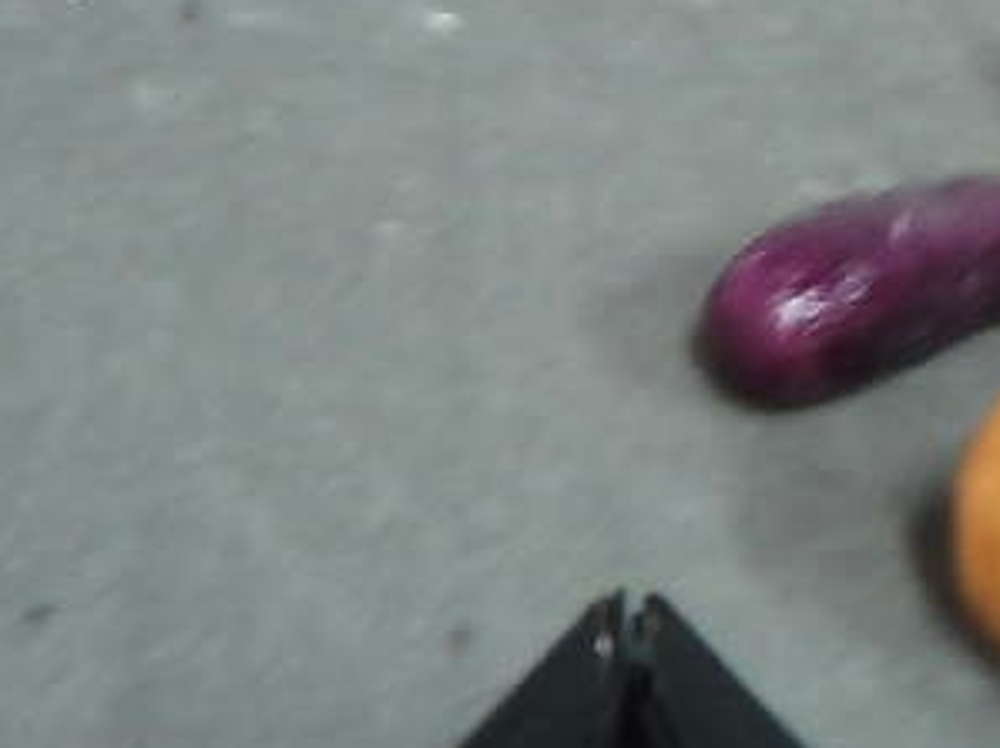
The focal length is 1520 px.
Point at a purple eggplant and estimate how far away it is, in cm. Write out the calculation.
Position in the image: (867, 283)
Edges: (914, 185), (970, 329)
Apparent size = √((970 − 914)² + (329 − 185)²) = 155 px
Real size ≈ 3.7 cm
Distance = focal length × real size / apparent size = 1520 × 3.7 / 155 = 36.3 cm
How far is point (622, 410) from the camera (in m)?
0.34
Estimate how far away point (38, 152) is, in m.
0.38
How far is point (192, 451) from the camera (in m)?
0.30
